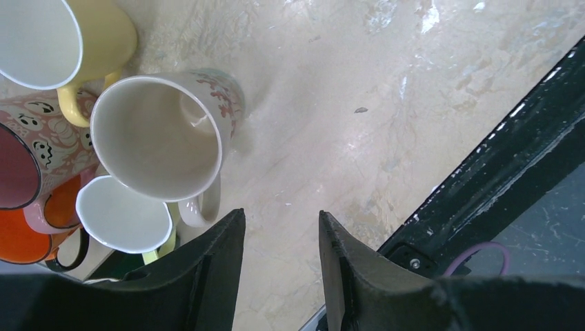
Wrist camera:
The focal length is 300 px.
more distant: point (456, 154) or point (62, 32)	point (456, 154)
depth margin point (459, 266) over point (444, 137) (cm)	6.6
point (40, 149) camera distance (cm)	23.8
